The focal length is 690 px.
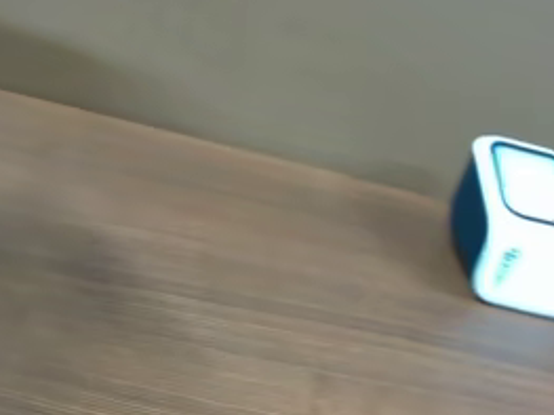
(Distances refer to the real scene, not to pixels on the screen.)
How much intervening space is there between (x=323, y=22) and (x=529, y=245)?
24.6cm

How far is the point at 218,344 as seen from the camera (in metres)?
0.388

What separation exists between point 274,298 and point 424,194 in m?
0.265

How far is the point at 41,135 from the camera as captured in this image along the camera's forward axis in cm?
54.5

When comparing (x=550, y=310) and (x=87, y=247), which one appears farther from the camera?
(x=550, y=310)

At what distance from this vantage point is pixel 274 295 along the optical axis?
443mm

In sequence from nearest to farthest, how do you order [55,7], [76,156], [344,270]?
[344,270], [76,156], [55,7]

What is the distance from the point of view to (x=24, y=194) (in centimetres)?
46.3

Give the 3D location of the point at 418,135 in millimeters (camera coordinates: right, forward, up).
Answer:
(127, 637, 66)

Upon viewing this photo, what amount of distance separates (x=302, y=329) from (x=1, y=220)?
0.204 m

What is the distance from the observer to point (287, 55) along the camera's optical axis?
597 millimetres

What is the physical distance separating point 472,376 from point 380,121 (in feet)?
0.888

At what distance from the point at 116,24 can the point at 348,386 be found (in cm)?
36.8

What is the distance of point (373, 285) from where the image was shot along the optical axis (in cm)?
49.1

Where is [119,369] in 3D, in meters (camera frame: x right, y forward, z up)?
(-0.082, 0.348, -0.083)

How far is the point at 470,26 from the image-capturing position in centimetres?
58.9

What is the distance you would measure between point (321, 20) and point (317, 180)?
139mm

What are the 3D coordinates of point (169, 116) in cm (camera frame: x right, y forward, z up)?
(-10.0, 62.3, 8.4)

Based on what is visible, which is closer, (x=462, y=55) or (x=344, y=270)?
(x=344, y=270)

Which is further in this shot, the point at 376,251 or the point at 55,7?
the point at 55,7

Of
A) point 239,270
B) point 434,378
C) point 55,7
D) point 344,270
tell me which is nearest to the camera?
point 434,378

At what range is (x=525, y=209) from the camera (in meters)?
0.510

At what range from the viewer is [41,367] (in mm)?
333
